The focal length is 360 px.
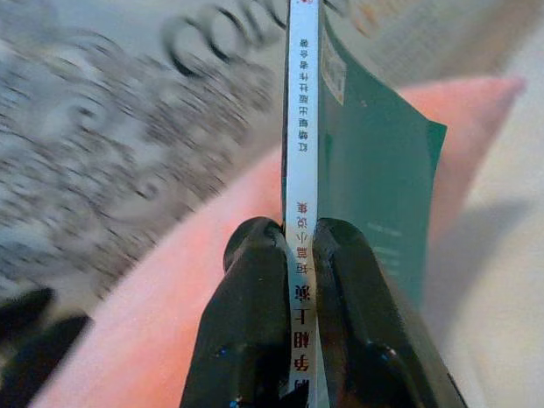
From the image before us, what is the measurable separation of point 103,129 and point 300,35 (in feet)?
0.821

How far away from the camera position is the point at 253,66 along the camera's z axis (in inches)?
15.01

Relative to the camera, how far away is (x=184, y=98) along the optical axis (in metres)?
0.341

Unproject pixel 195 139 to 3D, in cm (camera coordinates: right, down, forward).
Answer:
(-7.4, -6.2, 34.4)

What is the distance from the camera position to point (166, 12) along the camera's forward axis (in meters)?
0.336

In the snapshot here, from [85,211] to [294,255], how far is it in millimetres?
253

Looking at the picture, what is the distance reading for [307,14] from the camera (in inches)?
4.08

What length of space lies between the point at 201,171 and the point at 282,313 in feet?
0.974

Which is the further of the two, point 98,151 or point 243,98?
point 243,98

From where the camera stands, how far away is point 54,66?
0.939 ft

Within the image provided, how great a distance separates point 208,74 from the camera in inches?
13.97

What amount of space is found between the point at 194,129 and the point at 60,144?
114 mm

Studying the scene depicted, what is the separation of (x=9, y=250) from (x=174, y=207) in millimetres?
127

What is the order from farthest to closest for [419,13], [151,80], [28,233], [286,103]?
[419,13] → [151,80] → [28,233] → [286,103]

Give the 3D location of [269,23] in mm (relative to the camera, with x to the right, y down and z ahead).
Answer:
(-3, -199, 393)

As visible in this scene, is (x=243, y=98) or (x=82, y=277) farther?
(x=243, y=98)

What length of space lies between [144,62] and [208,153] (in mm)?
99

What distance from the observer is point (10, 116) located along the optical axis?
0.881 ft

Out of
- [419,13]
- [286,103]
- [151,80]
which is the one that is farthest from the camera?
[419,13]

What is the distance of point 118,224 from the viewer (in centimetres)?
30.4

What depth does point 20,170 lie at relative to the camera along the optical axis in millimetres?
269

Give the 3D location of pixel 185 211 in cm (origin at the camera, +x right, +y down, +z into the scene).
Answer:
(-8.2, 0.7, 33.6)
